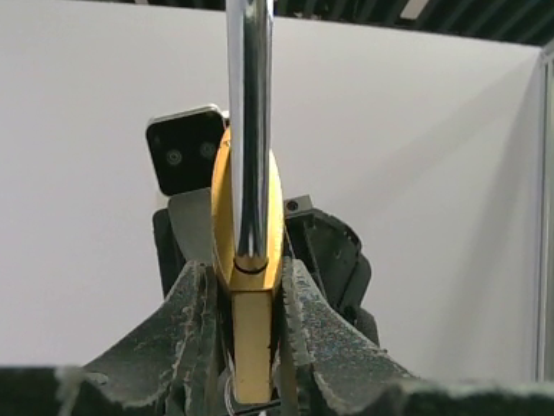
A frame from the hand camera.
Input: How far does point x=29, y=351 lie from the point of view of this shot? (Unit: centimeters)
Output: around 72.2 cm
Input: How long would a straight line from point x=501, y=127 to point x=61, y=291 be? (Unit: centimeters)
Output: around 64.9 cm
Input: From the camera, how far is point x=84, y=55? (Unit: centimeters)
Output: around 77.5 cm
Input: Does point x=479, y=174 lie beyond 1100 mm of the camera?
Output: no
